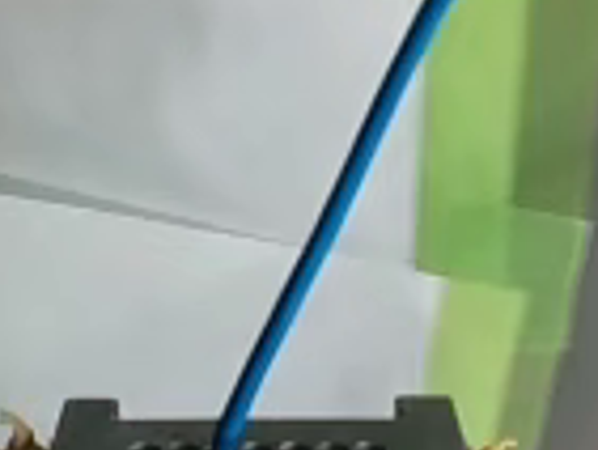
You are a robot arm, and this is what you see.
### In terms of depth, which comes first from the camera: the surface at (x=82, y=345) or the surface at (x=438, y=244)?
surface at (x=438, y=244)

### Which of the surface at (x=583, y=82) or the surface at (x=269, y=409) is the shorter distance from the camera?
surface at (x=583, y=82)

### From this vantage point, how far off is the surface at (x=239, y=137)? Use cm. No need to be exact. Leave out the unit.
41

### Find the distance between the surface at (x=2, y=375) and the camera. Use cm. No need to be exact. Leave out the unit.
48

